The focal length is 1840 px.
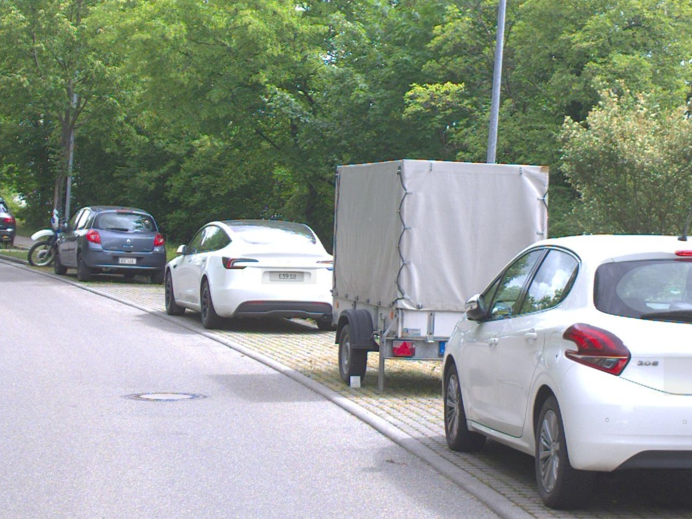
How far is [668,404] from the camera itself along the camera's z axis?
9317mm

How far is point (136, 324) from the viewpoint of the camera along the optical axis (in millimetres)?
25588

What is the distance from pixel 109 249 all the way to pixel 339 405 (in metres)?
20.4

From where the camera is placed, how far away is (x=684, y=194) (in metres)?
21.9

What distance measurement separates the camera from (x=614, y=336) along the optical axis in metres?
9.53

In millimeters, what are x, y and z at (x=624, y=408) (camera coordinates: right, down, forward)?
(1408, 752, 9372)

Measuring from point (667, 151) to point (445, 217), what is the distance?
6744 mm

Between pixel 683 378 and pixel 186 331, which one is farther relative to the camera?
pixel 186 331

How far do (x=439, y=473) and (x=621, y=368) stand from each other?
2402 mm

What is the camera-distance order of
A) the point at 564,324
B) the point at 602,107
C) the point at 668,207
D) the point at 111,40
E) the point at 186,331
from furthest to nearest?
1. the point at 111,40
2. the point at 602,107
3. the point at 186,331
4. the point at 668,207
5. the point at 564,324

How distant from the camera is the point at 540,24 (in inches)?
1144

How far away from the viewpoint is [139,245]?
35.6 m

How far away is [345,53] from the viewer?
35.1 m

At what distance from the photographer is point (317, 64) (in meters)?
35.5

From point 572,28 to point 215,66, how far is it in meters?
12.2

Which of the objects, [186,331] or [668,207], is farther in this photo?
[186,331]

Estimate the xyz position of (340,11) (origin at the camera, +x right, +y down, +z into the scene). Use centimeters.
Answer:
(-10, -478, 3575)

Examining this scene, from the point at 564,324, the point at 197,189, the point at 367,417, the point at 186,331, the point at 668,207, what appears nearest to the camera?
the point at 564,324

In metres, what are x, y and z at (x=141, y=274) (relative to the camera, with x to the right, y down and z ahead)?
(-4.03, 0.29, 36.14)

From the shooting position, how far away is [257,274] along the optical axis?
23.7 meters

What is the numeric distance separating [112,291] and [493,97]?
777 cm

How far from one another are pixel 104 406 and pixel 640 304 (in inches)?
269

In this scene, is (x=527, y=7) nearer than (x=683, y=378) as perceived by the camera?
No
